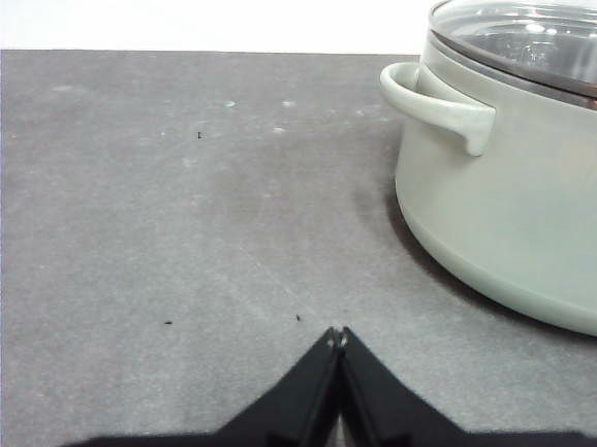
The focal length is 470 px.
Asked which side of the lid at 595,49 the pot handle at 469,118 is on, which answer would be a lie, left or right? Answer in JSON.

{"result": "right"}

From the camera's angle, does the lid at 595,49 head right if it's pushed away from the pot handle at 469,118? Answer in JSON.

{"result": "yes"}

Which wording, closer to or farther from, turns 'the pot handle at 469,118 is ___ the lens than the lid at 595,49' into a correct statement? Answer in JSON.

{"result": "closer to"}

